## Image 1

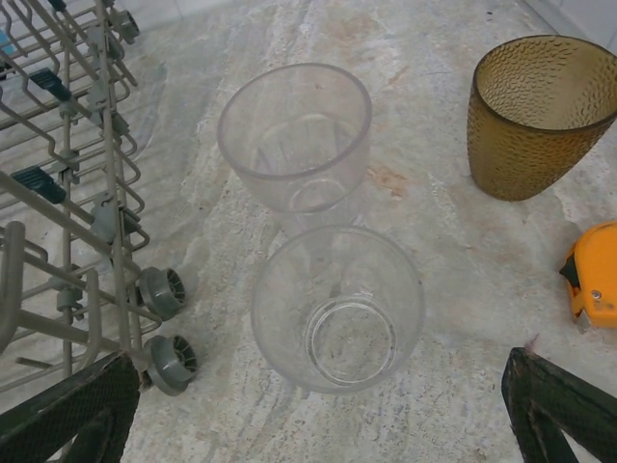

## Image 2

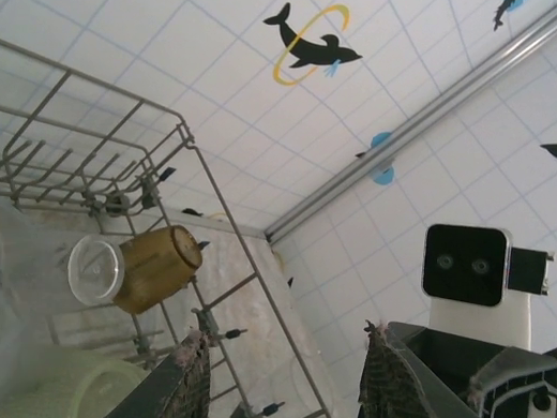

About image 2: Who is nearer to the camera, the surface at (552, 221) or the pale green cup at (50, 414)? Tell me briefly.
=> The nearer one is the pale green cup at (50, 414).
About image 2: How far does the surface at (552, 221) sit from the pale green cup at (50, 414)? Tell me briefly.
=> Roughly 73.3 cm.
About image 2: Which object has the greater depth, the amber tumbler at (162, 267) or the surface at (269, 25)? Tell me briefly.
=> The surface at (269, 25) is the more distant one.
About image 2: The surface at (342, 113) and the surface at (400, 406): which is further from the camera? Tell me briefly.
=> The farther one is the surface at (342, 113).
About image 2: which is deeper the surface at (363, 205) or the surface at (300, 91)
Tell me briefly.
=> The surface at (363, 205), it's more distant.
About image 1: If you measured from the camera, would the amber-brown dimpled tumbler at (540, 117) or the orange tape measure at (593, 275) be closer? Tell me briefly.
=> The orange tape measure, it seems.
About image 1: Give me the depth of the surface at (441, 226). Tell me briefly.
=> 25.1 cm.
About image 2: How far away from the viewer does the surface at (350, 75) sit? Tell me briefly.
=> 63.2 cm from the camera.
